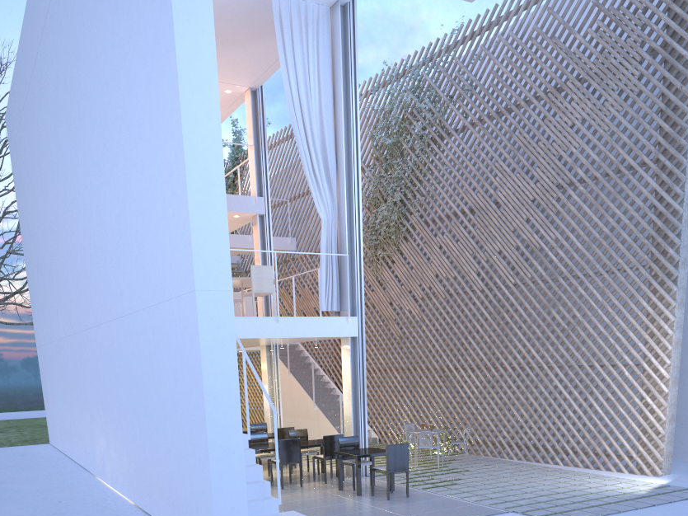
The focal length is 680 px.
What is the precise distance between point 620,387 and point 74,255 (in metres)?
4.92

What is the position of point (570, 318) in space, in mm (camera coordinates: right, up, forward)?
(2031, -519, 6347)

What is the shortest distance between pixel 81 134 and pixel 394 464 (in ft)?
11.0

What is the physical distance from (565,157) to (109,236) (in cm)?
390

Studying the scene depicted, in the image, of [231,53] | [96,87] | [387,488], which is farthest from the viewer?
[231,53]

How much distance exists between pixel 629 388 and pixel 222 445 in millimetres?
3857

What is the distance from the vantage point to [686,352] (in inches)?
256

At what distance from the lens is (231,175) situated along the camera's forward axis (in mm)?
11759

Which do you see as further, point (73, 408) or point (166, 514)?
point (73, 408)

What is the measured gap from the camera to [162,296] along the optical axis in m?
4.00

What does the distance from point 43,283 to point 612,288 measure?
21.3ft

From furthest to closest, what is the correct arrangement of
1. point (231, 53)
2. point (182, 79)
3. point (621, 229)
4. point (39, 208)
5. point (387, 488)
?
point (39, 208) → point (231, 53) → point (621, 229) → point (387, 488) → point (182, 79)

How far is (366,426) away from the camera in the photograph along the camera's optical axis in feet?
19.6

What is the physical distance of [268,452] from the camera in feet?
20.0

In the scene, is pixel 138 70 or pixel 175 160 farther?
pixel 138 70

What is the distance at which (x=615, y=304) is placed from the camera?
600 cm

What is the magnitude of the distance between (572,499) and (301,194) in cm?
648

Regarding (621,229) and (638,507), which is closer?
(638,507)

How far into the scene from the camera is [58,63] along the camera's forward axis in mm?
6363

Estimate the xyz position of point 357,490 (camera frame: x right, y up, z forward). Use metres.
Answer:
(0.10, -1.70, 5.01)

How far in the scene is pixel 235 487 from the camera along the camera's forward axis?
340 cm

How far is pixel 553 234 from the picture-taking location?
6629mm

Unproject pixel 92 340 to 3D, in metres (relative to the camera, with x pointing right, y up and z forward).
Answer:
(-2.17, -0.67, 6.02)
